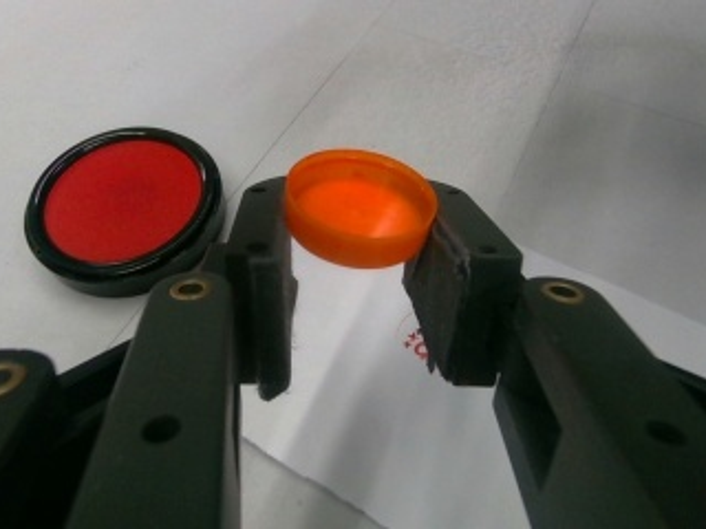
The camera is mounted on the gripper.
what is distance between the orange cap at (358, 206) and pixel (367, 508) about 88 millimetres
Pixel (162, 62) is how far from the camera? about 222 millimetres
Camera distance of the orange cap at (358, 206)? about 81 millimetres
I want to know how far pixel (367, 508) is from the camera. about 128 millimetres
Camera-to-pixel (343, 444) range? about 136 millimetres
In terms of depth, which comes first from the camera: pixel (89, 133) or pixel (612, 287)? pixel (612, 287)
